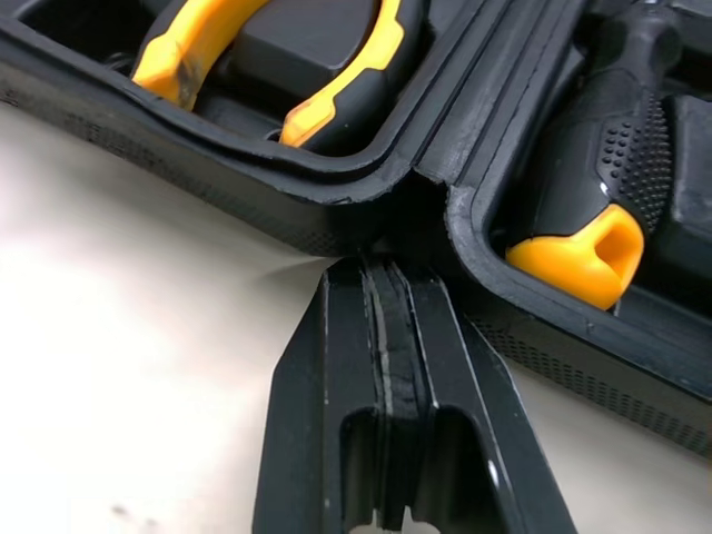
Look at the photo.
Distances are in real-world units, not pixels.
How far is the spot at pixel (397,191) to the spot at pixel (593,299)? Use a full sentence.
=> The distance of the spot at pixel (397,191) from the spot at pixel (593,299) is about 38 millimetres.
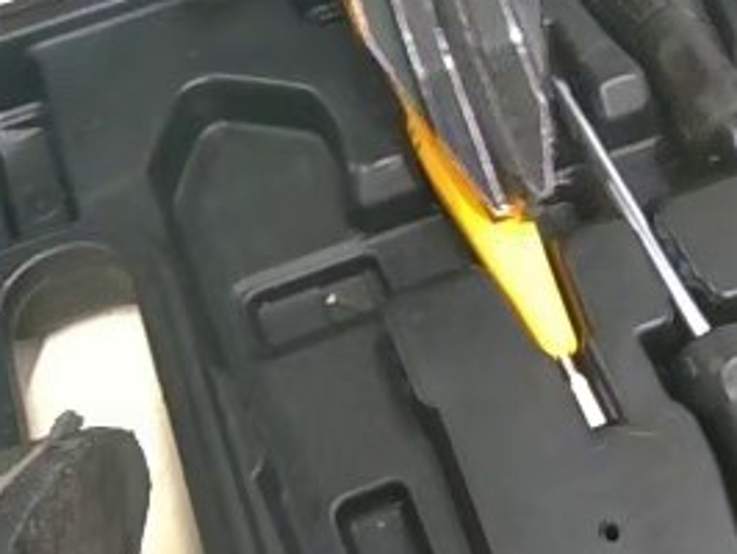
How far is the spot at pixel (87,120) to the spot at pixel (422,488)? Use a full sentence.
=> The distance of the spot at pixel (87,120) from the spot at pixel (422,488) is about 110 millimetres.
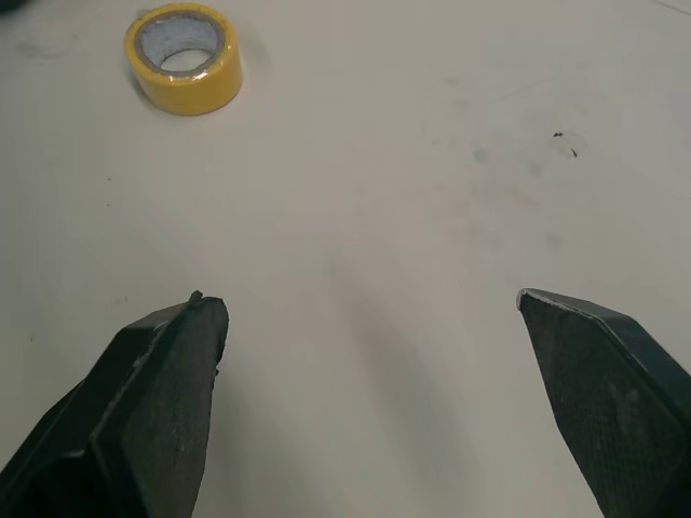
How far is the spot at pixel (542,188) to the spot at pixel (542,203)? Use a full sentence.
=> The distance of the spot at pixel (542,188) from the spot at pixel (542,203) is about 7 millimetres.
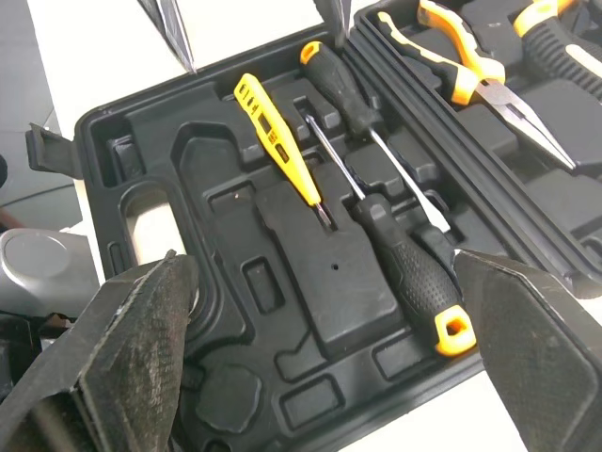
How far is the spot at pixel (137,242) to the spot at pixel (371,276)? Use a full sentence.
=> The distance of the spot at pixel (137,242) from the spot at pixel (371,276) is about 124 millimetres.
